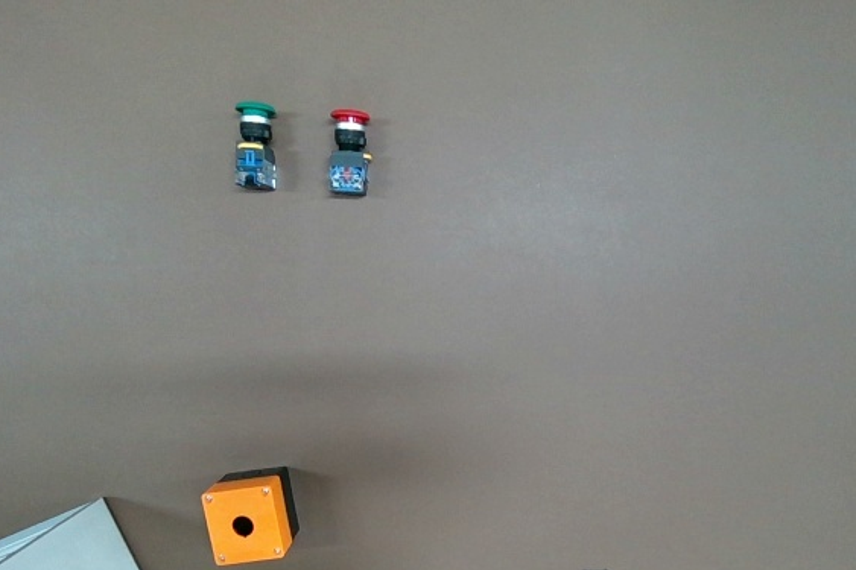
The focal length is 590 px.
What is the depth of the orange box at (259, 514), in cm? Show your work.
True span ~ 8.7 cm
Edge pixels: (207, 524), (294, 509)
Span in the image = sqrt((294 - 207)**2 + (524 - 509)**2) = 88 px
Distance = focal length * true span / span in the image = 590 * 8.7 / 88 = 58.3 cm
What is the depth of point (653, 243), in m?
0.606
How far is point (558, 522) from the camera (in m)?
0.654
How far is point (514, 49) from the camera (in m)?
0.578
